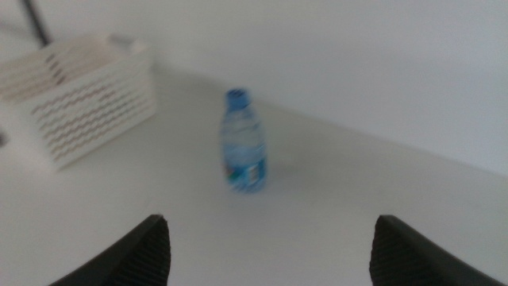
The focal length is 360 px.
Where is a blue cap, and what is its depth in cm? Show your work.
Location: (236, 95)
Opposite edges: (226, 101), (249, 96)
Span in pixels = sqrt((249 - 226)^2 + (101 - 96)^2) = 24 px
Real span ≈ 3.0 cm
Depth = focal length * real span / span in pixels = 360 * 3.0 / 24 = 45.0 cm
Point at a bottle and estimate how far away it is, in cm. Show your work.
Location: (242, 137)
Opposite edges: (237, 89), (248, 191)
Span in pixels = sqrt((248 - 237)^2 + (191 - 89)^2) = 103 px
Real span ≈ 15.2 cm
Depth = focal length * real span / span in pixels = 360 * 15.2 / 103 = 53.1 cm
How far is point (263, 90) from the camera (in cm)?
75.0
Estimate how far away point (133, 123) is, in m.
0.704
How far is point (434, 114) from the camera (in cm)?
56.1
